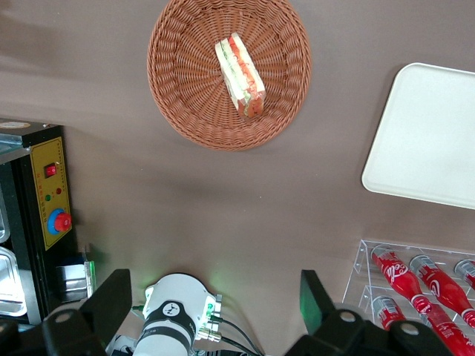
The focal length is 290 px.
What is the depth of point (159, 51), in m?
0.520
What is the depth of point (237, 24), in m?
0.525
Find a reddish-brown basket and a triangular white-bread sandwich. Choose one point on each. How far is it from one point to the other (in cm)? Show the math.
Reddish-brown basket: at (188, 89), depth ≈ 56.8 cm
Triangular white-bread sandwich: at (245, 84), depth ≈ 45.6 cm
Difference in the image plane ≈ 11.3 cm
Depth difference = 56.8 - 45.6 = 11.2 cm
Straight-line distance = sqrt(difference in the image plane^2 + depth difference^2) = sqrt(11.3^2 + 11.2^2) = 15.9 cm
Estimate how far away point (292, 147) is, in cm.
61.2
